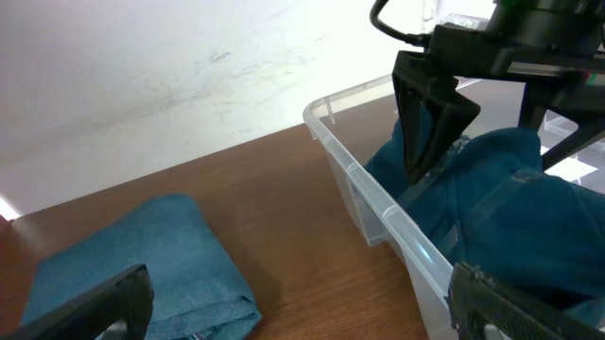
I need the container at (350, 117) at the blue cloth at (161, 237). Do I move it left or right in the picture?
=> left
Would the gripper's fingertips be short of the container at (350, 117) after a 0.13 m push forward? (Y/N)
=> Y
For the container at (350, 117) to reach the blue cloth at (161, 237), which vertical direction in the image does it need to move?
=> down
